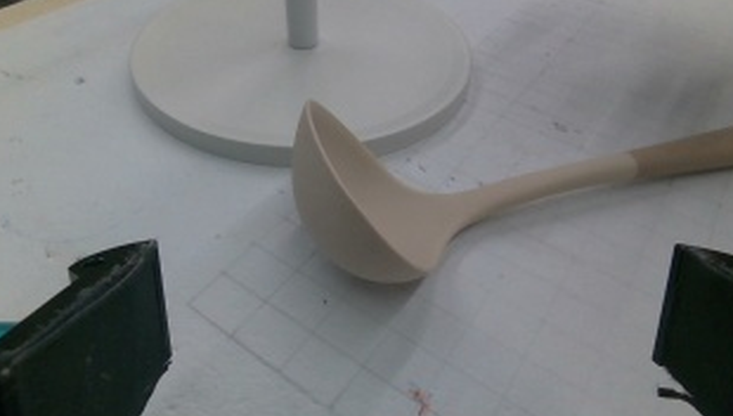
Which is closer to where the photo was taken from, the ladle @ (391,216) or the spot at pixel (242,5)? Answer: The ladle @ (391,216), I think.
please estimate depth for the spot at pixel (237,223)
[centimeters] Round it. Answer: 23 centimeters.
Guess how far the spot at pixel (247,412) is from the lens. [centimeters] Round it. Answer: It's 17 centimeters away.
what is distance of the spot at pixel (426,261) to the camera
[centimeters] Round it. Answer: That's 20 centimeters.
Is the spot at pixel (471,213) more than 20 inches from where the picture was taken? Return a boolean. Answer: False
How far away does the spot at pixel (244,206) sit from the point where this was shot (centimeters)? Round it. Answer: The camera is 24 centimeters from the spot at pixel (244,206).
